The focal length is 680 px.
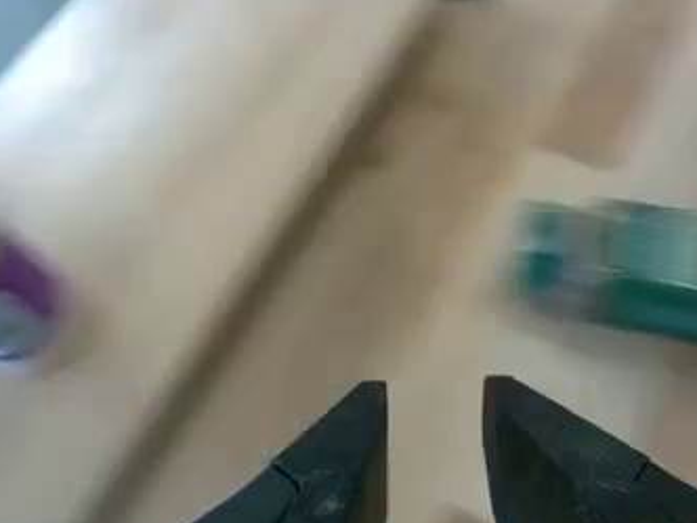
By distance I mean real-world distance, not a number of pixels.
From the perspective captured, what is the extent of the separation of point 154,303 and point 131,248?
0.107 ft

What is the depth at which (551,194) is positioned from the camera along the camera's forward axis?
341 mm

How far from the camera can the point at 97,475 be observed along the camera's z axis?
0.266 m

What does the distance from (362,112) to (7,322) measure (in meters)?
0.183

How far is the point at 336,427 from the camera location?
8.5 centimetres

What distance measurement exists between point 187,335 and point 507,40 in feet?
0.808

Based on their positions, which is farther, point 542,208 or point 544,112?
point 544,112

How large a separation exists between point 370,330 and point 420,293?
0.031m

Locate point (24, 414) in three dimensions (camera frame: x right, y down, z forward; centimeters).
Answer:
(-13.6, 6.4, 28.4)

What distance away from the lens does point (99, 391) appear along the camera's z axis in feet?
0.927

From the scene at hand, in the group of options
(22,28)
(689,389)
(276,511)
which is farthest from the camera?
(22,28)

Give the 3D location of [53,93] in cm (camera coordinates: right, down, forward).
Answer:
(-15.7, -8.9, 37.0)

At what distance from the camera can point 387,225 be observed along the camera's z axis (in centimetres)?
34.9

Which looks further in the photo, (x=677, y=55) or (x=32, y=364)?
(x=677, y=55)

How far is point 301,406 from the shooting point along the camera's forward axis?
0.311m

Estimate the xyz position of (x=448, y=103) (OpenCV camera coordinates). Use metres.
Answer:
(0.055, -0.086, 0.378)

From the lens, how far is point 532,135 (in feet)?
1.177

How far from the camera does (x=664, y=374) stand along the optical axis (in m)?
0.289

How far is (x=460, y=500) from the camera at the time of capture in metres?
0.279

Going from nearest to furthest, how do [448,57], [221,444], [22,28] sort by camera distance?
1. [221,444]
2. [448,57]
3. [22,28]

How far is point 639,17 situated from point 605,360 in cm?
20.7

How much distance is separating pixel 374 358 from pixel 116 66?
0.689 feet

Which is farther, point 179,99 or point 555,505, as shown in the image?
point 179,99
